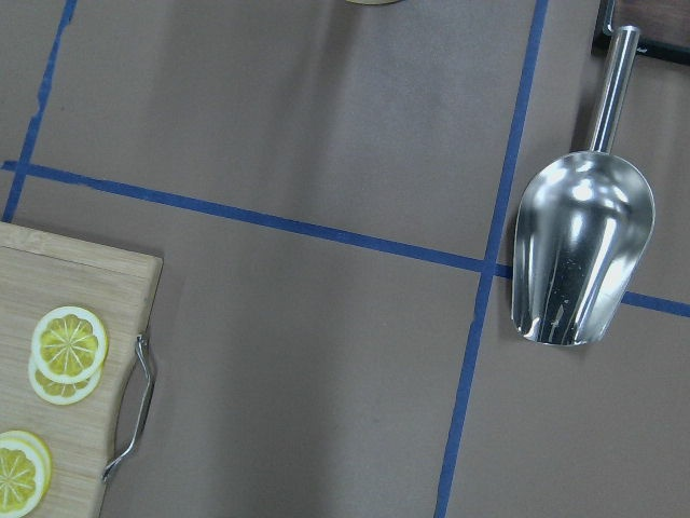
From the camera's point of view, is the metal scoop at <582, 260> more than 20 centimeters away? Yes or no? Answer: yes
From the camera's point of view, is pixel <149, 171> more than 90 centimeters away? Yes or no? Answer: no
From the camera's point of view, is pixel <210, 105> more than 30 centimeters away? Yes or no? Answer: yes
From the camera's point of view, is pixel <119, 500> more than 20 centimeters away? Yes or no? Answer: yes
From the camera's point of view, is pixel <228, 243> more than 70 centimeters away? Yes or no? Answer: no
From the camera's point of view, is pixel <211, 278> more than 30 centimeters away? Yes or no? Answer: yes
